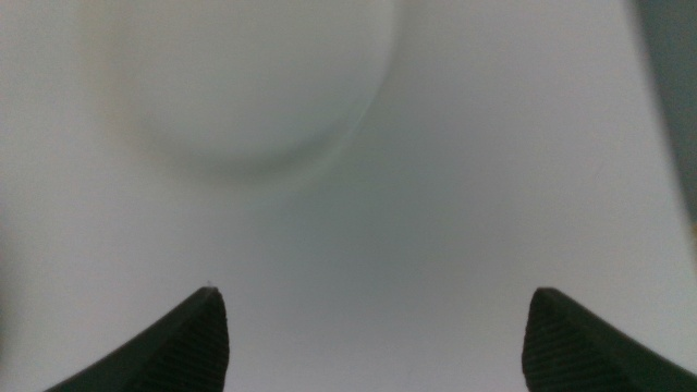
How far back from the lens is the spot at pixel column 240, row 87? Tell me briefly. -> Maybe 0.289 metres.
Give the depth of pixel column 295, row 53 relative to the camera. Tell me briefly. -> Looks like 0.284 metres.
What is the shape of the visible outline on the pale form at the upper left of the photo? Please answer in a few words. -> Curved, like a rounded arc
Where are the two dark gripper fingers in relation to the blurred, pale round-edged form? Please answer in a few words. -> Below it in the view
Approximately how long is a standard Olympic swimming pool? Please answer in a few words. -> Approximately 50 metres
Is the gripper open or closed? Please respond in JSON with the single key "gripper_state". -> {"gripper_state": "open"}
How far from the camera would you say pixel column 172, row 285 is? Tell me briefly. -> Depth: 0.297 metres.
